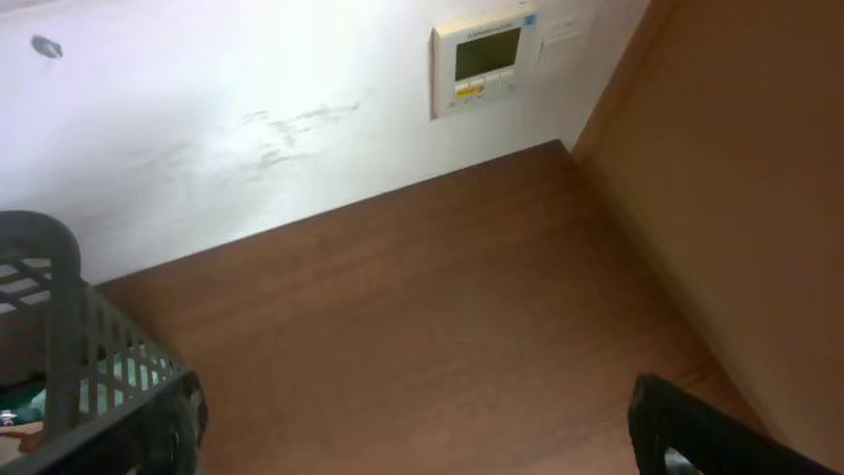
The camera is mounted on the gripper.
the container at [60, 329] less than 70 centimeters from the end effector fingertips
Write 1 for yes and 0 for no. 1
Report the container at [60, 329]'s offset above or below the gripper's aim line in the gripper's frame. down 10.1 centimeters
